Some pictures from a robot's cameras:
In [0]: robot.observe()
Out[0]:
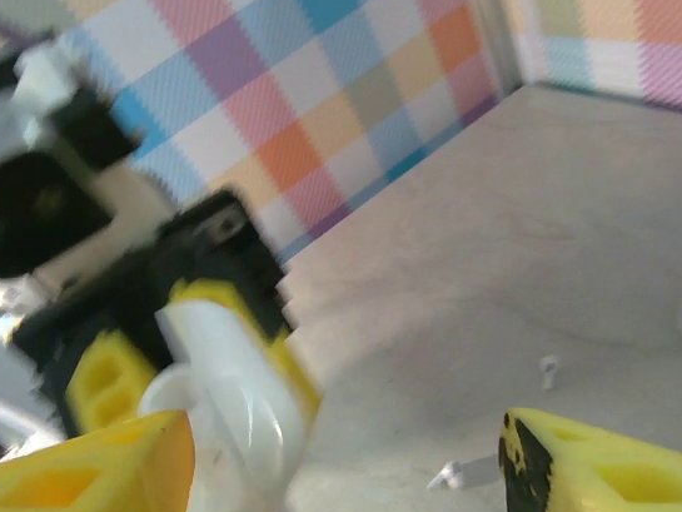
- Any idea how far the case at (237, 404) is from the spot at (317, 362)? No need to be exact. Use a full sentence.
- Between the case at (237, 404) and the spot at (317, 362), the distance is 499 mm.
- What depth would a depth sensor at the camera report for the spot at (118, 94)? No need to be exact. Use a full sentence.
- Relative to the camera, the spot at (118, 94) sits at a depth of 645 mm.
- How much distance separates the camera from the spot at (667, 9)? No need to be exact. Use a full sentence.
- In this image, the depth of the spot at (667, 9) is roughly 581 mm.
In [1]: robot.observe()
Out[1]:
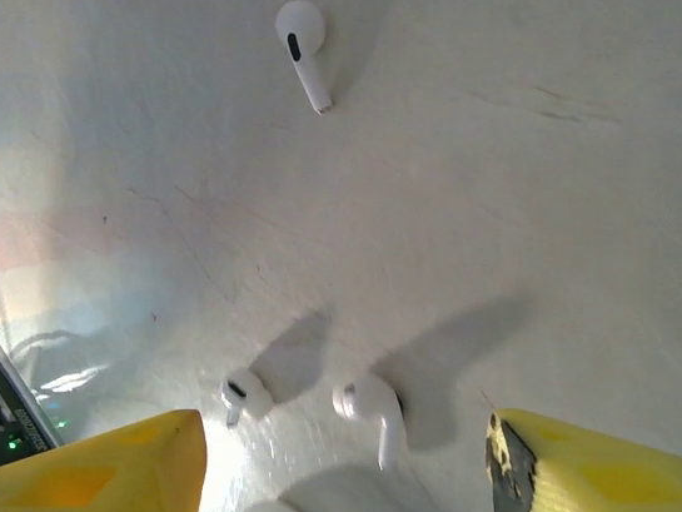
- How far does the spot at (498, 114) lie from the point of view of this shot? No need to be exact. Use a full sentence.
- In camera coordinates, the spot at (498, 114) has a depth of 122 mm.
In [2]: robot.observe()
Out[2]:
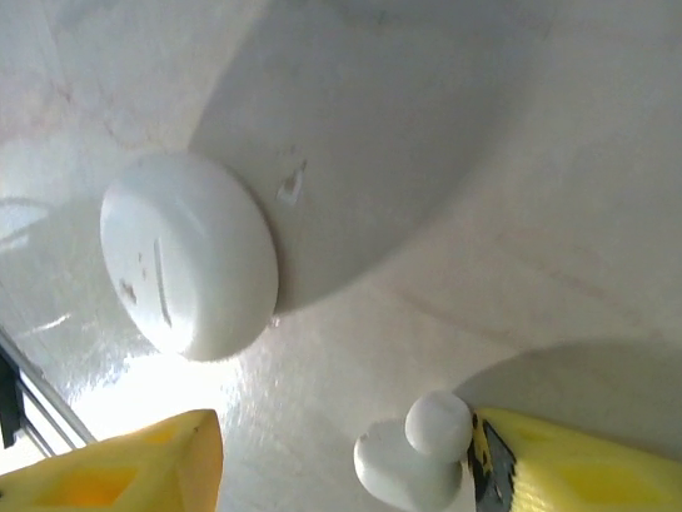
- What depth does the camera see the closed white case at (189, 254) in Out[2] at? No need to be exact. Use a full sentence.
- The estimated depth of the closed white case at (189, 254) in Out[2] from the camera is 98 mm.
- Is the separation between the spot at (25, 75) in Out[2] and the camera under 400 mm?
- yes
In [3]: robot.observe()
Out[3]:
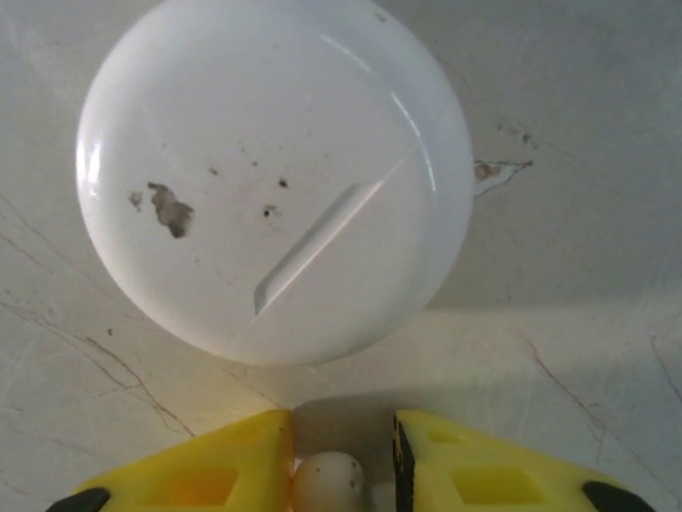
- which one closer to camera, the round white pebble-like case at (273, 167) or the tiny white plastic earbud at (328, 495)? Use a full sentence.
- In the comparison between the round white pebble-like case at (273, 167) and the tiny white plastic earbud at (328, 495), the closer to the camera is the round white pebble-like case.
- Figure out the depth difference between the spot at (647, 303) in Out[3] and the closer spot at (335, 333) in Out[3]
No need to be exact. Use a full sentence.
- Taking the spot at (335, 333) in Out[3] as the reference, the spot at (647, 303) in Out[3] is farther away by 21 mm.
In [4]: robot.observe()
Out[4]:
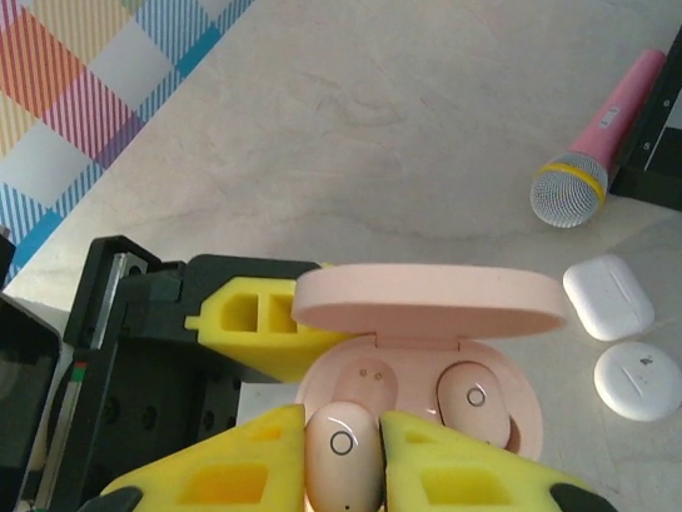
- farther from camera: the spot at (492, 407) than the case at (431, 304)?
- yes
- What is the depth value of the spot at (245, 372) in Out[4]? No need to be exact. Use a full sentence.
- The distance from the camera to the spot at (245, 372) in Out[4] is 160 mm.
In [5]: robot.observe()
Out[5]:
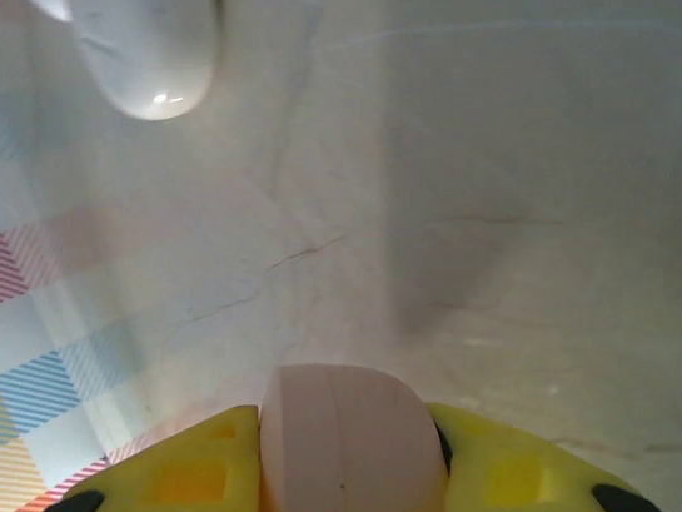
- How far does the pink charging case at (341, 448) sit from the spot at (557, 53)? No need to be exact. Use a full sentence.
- The direct distance between the spot at (557, 53) and the pink charging case at (341, 448) works out to 59 mm.
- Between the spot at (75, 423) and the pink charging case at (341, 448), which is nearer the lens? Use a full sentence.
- Between the pink charging case at (341, 448) and the spot at (75, 423), the one closer to the camera is the pink charging case at (341, 448).
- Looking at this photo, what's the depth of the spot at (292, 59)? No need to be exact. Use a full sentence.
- From the look of it, the spot at (292, 59) is 98 mm from the camera.
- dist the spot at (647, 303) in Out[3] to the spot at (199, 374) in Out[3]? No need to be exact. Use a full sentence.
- Going straight from the spot at (647, 303) in Out[3] to the spot at (199, 374) in Out[3] covers 79 mm.
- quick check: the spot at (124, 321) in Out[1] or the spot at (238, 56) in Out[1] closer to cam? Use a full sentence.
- In the comparison between the spot at (124, 321) in Out[1] and the spot at (238, 56) in Out[1], the closer to the camera is the spot at (238, 56) in Out[1].
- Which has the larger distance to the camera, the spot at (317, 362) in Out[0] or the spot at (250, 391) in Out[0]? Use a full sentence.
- Comparing the spot at (250, 391) in Out[0] and the spot at (317, 362) in Out[0], the more distant object is the spot at (317, 362) in Out[0].
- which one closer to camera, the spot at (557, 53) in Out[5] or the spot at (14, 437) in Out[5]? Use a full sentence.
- Depth-wise, of the spot at (557, 53) in Out[5] and the spot at (14, 437) in Out[5], the nearer is the spot at (557, 53) in Out[5].
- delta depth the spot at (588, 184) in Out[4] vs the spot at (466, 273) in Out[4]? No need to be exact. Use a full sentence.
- The depth of the spot at (588, 184) in Out[4] exceeds that of the spot at (466, 273) in Out[4] by 256 mm.
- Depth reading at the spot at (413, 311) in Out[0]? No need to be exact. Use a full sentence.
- Measured from the camera, the spot at (413, 311) in Out[0] is 598 mm away.
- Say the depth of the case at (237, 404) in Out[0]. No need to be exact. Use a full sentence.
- The estimated depth of the case at (237, 404) in Out[0] from the camera is 119 mm.
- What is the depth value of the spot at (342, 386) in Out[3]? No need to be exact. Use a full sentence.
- The spot at (342, 386) in Out[3] lies at roughly 89 mm from the camera.
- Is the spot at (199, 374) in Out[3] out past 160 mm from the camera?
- no
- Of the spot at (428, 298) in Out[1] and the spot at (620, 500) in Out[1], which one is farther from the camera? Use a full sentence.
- Given the spot at (620, 500) in Out[1] and the spot at (428, 298) in Out[1], the farther one from the lens is the spot at (428, 298) in Out[1].
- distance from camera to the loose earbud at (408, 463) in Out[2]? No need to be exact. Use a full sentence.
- The estimated depth of the loose earbud at (408, 463) in Out[2] from the camera is 89 mm.
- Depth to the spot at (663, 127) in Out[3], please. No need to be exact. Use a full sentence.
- The range from the camera to the spot at (663, 127) in Out[3] is 72 mm.
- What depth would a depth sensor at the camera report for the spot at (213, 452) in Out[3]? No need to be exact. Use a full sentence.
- From the lens, the spot at (213, 452) in Out[3] is about 73 mm away.
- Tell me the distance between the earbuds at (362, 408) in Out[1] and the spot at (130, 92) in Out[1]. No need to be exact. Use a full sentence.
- The distance of the earbuds at (362, 408) in Out[1] from the spot at (130, 92) in Out[1] is about 173 mm.
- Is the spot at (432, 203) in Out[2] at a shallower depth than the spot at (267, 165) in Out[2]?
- yes
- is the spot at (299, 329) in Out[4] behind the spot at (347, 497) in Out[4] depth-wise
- yes
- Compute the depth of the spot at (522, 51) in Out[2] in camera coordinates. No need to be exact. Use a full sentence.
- Relative to the camera, the spot at (522, 51) in Out[2] sits at a depth of 68 mm.
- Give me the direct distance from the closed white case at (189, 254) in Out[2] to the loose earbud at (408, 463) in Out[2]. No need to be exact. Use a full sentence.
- The closed white case at (189, 254) in Out[2] and the loose earbud at (408, 463) in Out[2] sit about 58 mm from each other.
